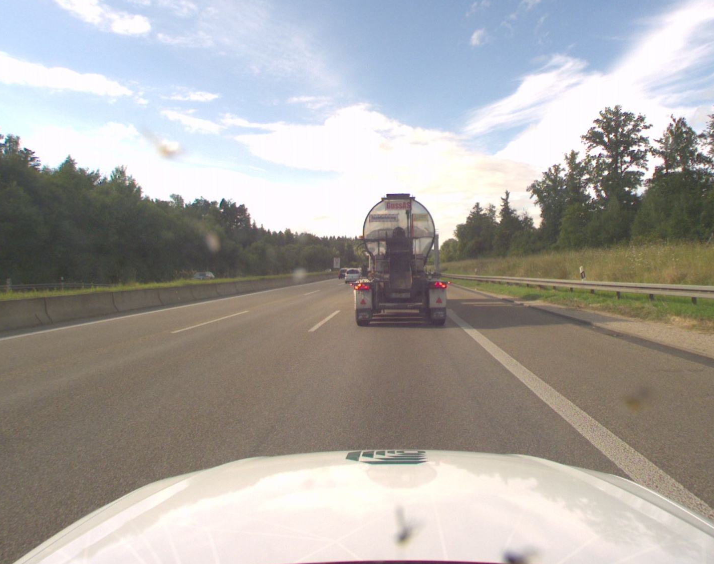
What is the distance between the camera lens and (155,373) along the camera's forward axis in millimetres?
7472

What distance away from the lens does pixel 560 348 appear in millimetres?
8786

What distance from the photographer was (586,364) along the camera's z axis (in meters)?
7.31

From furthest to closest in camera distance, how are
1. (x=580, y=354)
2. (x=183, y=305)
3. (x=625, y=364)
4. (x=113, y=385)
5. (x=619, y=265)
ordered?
(x=619, y=265)
(x=183, y=305)
(x=580, y=354)
(x=625, y=364)
(x=113, y=385)

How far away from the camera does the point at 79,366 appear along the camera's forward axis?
323 inches

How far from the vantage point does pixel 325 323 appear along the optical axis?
1388 centimetres

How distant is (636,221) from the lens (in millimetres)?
70514

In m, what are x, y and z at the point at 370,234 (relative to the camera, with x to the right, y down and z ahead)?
(0.38, -1.29, 13.15)

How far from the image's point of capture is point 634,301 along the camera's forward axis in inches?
588

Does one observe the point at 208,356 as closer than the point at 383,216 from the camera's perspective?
Yes

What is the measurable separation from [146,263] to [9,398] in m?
63.5

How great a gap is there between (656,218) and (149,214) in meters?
70.7

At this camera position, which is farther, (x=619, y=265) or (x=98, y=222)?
(x=98, y=222)

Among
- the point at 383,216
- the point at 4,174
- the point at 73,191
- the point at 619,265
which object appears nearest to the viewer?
the point at 383,216

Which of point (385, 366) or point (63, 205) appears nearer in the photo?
point (385, 366)

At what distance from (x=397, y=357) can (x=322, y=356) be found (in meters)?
1.29

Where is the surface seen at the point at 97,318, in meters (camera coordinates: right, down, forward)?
(-8.57, 1.17, 16.64)

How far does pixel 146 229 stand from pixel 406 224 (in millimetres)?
60279

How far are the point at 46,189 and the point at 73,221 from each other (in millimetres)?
5032

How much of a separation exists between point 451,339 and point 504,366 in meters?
2.99

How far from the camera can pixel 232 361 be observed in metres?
8.33

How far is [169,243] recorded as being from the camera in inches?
2656

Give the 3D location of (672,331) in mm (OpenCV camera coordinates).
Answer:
(6889, 1062, 10316)
